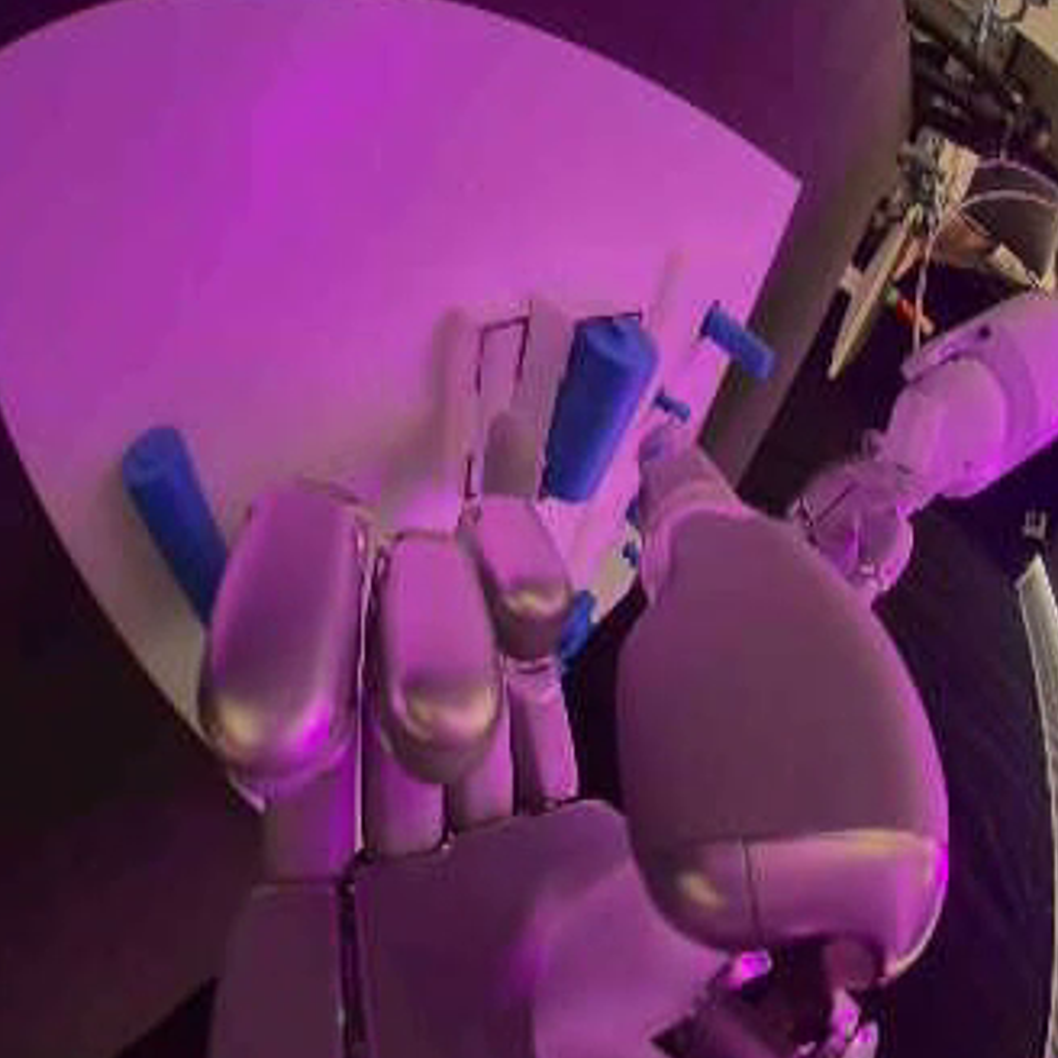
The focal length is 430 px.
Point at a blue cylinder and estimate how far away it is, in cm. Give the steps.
Pixel: (598, 401)
Opposite edges: (556, 396), (633, 418)
Apparent size = √((633 − 556)² + (418 − 396)²) = 80 px
True size ≈ 3.0 cm
Depth = focal length × true size / apparent size = 430 × 3.0 / 80 = 16.1 cm
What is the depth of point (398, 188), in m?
0.084
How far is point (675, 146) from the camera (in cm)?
14.3
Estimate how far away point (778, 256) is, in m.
0.289
